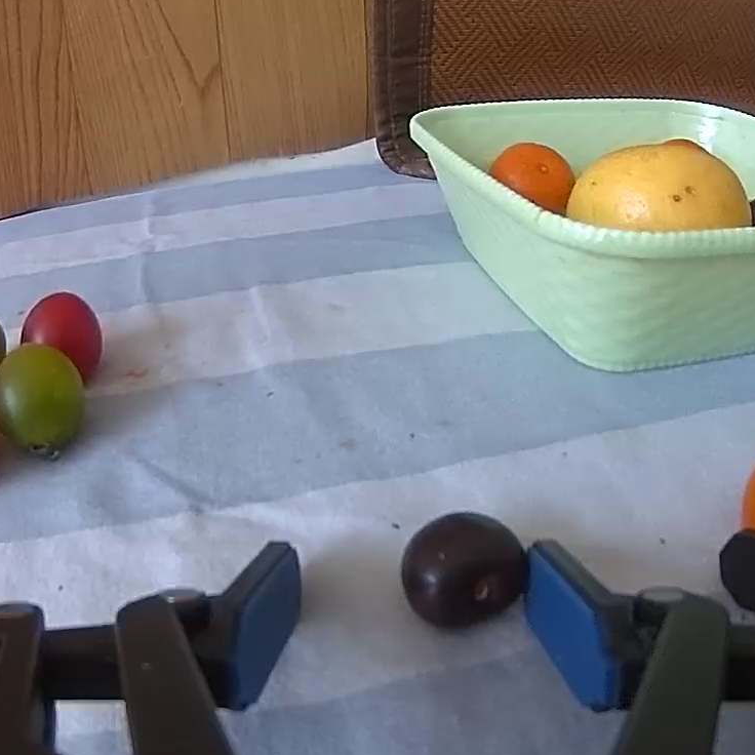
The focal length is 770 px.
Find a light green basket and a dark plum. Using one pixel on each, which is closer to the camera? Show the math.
Light green basket: at (624, 300), depth ≈ 21.3 cm
Dark plum: at (465, 563), depth ≈ 14.8 cm
Comparison: 14.8 < 21.3
Closer to the camera: dark plum
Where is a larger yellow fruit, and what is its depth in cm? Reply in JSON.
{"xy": [652, 188], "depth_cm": 22.3}
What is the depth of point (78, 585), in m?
0.164
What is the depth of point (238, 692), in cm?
10.0
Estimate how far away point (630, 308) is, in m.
0.216
